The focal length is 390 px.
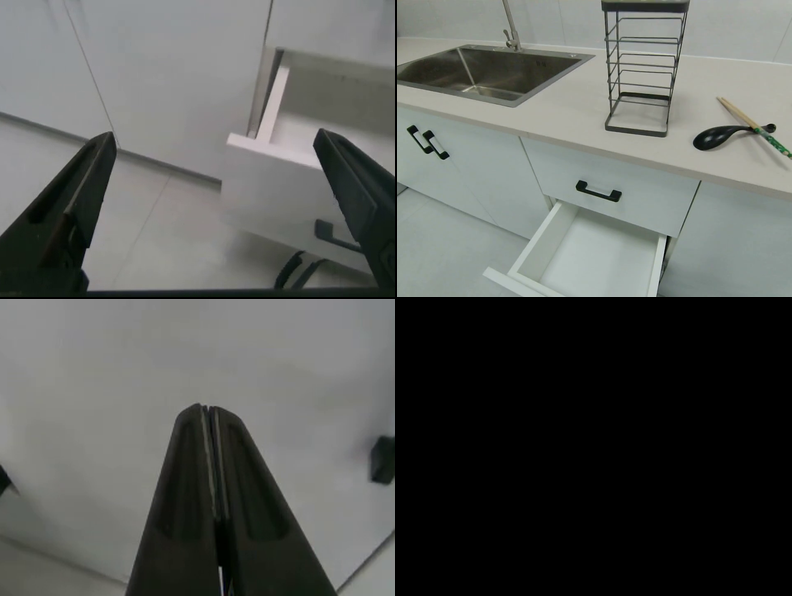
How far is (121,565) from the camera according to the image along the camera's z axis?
0.651 m

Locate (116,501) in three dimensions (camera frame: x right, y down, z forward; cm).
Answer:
(-9.2, 6.1, 44.7)

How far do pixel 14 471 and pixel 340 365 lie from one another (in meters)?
0.407

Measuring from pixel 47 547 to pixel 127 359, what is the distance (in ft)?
1.892

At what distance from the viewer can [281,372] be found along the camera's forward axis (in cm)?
22.0

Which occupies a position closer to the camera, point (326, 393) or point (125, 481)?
point (326, 393)

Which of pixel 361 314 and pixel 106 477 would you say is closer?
pixel 361 314

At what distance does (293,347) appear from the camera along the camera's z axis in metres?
0.203

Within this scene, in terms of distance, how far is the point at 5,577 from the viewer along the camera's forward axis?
2.570 ft

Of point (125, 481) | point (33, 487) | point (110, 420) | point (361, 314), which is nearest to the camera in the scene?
point (361, 314)

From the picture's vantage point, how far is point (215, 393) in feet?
0.811

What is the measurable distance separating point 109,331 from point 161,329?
35 millimetres

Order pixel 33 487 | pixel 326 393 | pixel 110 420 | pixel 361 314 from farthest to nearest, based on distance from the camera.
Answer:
pixel 33 487
pixel 110 420
pixel 326 393
pixel 361 314

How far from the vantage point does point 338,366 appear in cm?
20.6

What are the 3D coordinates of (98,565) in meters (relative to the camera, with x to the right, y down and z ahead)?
(-0.174, 0.207, 0.697)

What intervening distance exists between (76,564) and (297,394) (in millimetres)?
706

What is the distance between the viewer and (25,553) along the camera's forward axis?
0.815 meters

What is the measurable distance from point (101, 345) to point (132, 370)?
26 millimetres

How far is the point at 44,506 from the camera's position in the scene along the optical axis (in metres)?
0.539

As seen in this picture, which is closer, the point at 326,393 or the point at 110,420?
the point at 326,393

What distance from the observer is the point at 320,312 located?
0.183 meters

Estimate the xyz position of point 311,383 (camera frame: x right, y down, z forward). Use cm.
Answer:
(6.3, -3.6, 22.1)

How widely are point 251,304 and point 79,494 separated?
346 mm
